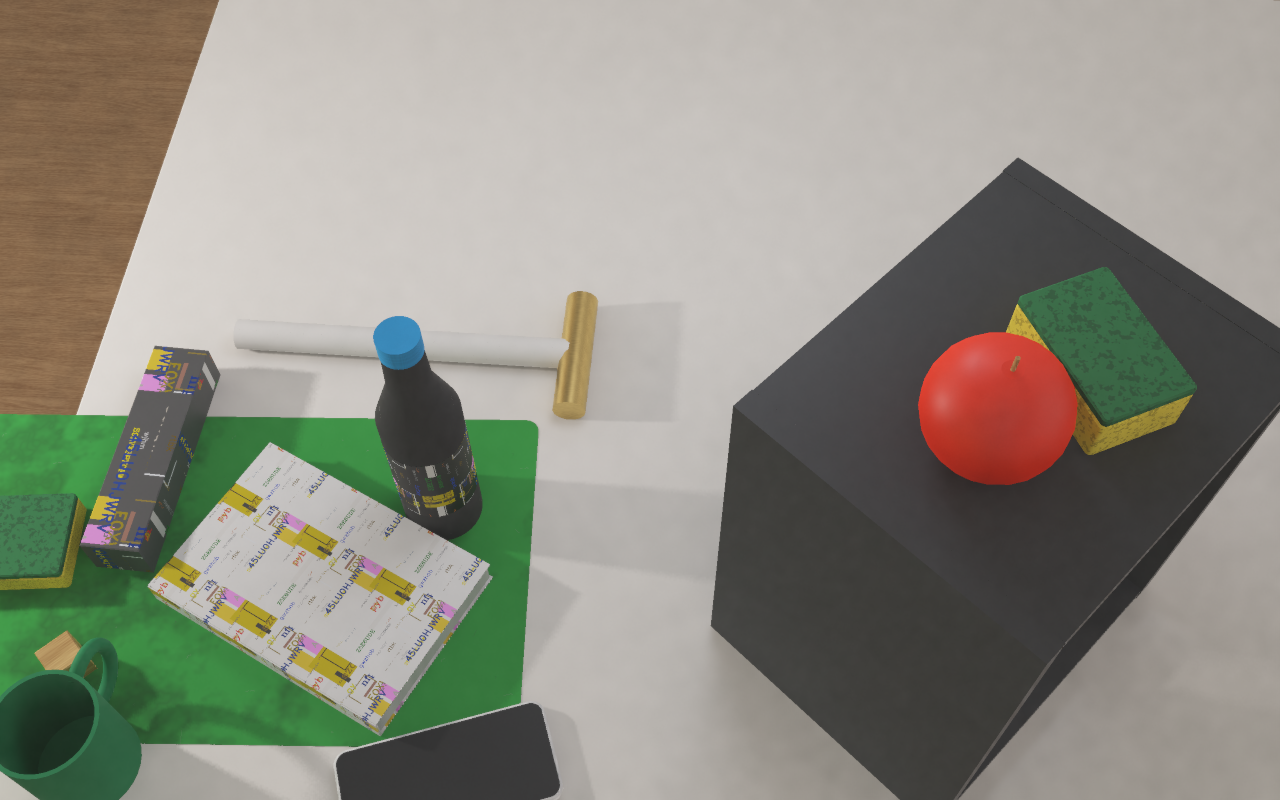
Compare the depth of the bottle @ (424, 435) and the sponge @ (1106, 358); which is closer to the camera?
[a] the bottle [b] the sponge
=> [b] the sponge
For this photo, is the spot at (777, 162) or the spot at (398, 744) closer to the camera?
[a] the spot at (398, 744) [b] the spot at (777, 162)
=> [a] the spot at (398, 744)
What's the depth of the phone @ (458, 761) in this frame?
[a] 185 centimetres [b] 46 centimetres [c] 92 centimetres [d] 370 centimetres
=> [c] 92 centimetres
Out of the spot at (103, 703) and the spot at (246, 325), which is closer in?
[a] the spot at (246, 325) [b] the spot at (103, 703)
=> [b] the spot at (103, 703)
